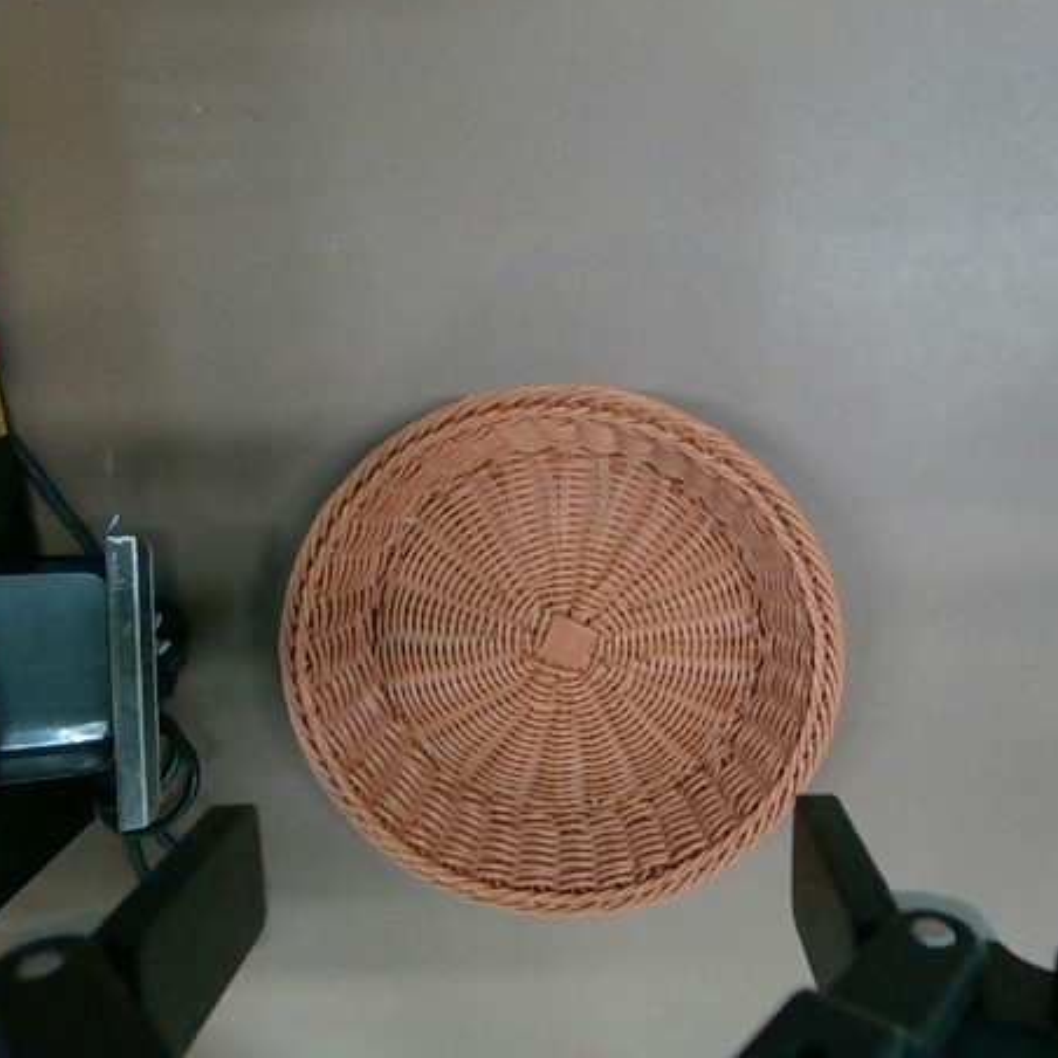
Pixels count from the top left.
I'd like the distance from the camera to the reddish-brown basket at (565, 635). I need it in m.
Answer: Depth: 0.508 meters.
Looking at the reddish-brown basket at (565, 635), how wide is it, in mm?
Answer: Roughly 290 millimeters.
